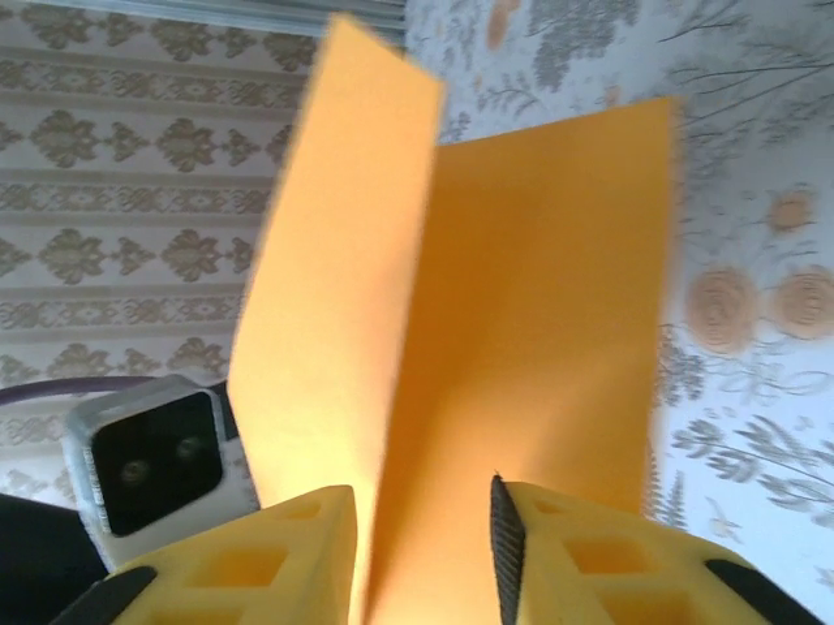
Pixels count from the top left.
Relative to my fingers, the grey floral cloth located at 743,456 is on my right.
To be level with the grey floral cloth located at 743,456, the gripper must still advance 10.9 cm.
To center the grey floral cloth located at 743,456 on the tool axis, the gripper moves 14.6 cm right and 8.5 cm down.
